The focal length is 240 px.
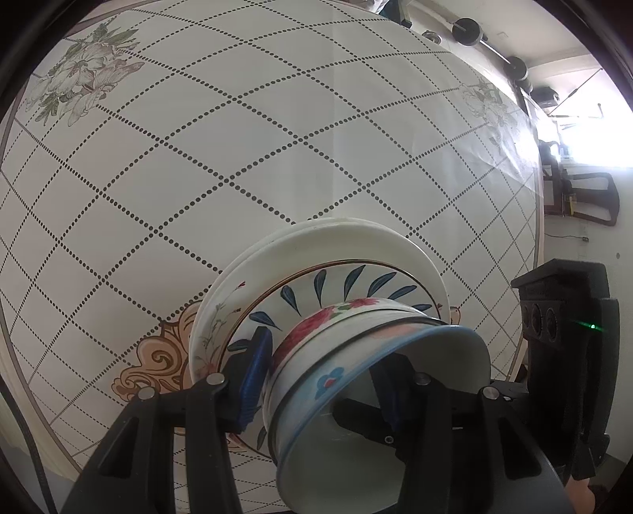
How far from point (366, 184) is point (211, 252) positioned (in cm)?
12.9

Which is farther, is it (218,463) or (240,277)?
(240,277)

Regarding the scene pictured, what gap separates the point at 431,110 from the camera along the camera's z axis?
0.19m

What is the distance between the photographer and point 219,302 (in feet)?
0.41

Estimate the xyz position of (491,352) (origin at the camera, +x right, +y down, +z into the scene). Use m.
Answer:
(0.270, 0.129, 0.291)

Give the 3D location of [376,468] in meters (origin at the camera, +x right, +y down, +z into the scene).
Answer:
(0.033, 0.114, 0.101)

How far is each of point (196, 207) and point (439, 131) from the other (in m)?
0.24

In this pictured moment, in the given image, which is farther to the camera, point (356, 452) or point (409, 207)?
point (409, 207)

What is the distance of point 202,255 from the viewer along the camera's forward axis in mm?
155

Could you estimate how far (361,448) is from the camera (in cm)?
11.3

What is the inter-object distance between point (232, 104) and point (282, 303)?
0.15 meters

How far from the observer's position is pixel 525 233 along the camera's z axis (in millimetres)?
278

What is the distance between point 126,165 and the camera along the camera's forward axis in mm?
125

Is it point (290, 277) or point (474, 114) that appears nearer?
point (290, 277)

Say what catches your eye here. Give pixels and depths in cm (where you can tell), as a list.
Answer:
- blue-leaf plate (348, 285): 16.1 cm
- top bowl (356, 454): 10.9 cm
- chair (586, 198)
- white plate (317, 245): 13.4 cm

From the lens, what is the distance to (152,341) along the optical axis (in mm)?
151

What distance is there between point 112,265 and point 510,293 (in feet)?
1.54

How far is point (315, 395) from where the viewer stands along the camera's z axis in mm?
70
